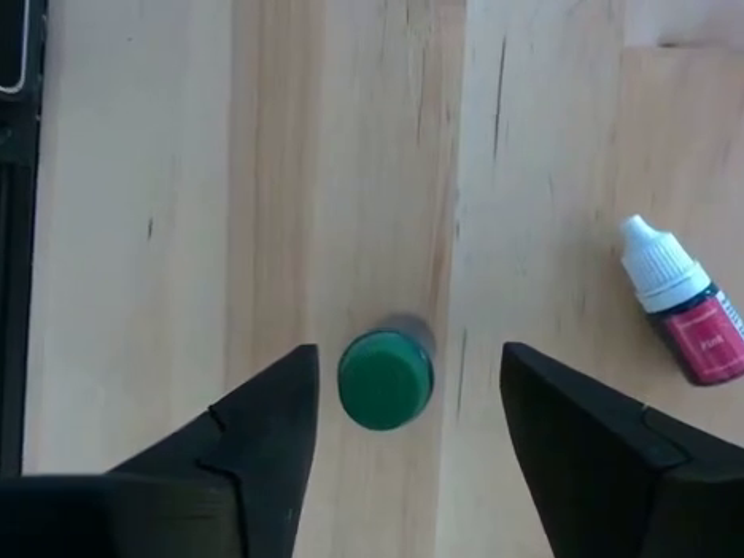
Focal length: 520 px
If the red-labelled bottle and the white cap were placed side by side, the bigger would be the red-labelled bottle.
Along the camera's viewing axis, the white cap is 130 mm out.
